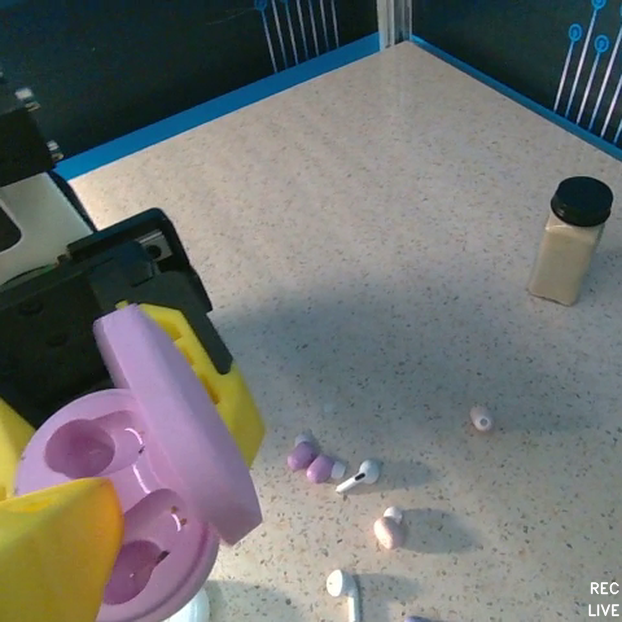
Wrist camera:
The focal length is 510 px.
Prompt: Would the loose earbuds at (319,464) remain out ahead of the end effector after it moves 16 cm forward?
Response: yes

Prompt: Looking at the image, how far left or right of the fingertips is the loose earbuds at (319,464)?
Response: 3.5 cm left

